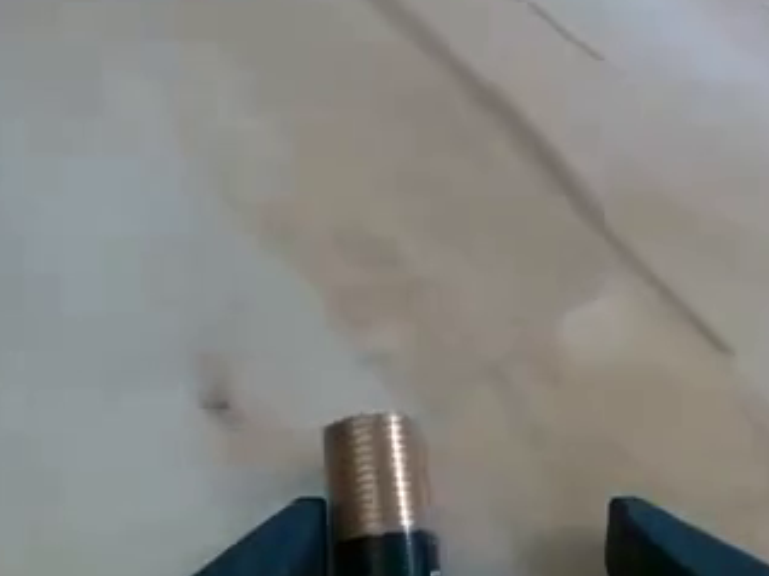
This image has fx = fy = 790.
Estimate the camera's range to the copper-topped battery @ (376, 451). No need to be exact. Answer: It's roughly 4 inches from the lens.
